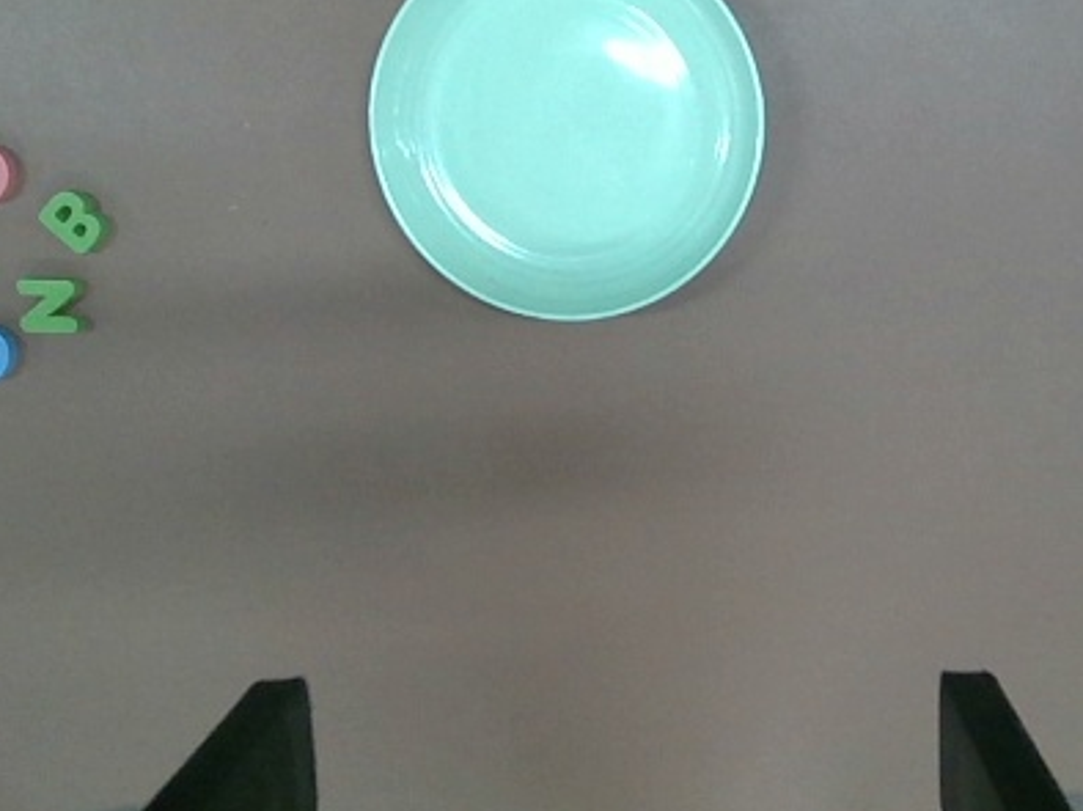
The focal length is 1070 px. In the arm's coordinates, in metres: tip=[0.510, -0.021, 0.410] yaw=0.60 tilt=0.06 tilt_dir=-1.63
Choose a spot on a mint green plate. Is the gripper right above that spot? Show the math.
Mint green plate: pixel (564, 111)
Spot straight below the gripper: (697, 291)
Offset right in the image ≈ -0.067 m
Offset up in the image ≈ 0.097 m
Image right, in the arm's axes = (cos(yaw), sin(yaw)) = (cos(0.60), sin(0.60)) = (0.825, 0.565)
Image up, in the arm's axes = (-sin(yaw), cos(yaw)) = (-0.565, 0.825)
Move = offset right × image right + offset up × image up = -0.067 × (0.825, 0.565) + 0.097 × (-0.565, 0.825) = (-0.110, 0.042) m
New position = tip + move = (0.510, -0.021) + (-0.110, 0.042) = (0.400, 0.021) m
Distance to move = √((-0.110)² + 0.042²) = 0.118 m
Lined up (within 0.02 m)? 0.118 ≥ 0.02, so no
